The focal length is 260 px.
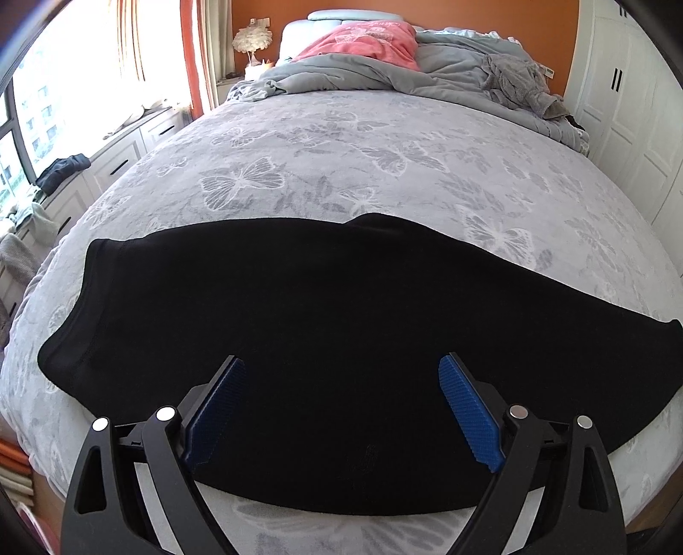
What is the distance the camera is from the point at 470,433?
7.5cm

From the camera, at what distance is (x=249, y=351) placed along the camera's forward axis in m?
0.166

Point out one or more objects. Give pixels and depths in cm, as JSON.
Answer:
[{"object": "black pants", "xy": [325, 325], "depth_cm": 18.5}, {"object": "bed", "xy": [342, 162], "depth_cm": 36.6}]

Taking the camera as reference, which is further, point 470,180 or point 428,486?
point 470,180

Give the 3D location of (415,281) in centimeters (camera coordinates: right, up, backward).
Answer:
(6.0, 0.3, -21.2)

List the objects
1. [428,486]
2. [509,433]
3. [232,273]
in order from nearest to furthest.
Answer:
[509,433], [428,486], [232,273]

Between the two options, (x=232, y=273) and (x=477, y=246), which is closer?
(x=232, y=273)

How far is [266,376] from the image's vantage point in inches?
6.16

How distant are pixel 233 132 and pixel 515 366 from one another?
2.038 ft

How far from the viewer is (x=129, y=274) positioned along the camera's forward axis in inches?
7.23

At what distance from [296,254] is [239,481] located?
0.176 meters

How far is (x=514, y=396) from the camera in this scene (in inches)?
6.08

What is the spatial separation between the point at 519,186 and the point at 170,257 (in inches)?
20.98

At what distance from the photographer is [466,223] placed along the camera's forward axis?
0.953 ft

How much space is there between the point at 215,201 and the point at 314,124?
0.324m

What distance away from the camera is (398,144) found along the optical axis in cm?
43.0

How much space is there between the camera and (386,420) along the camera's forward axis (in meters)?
0.145

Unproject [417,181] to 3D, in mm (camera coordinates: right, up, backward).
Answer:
(106, 149, -345)
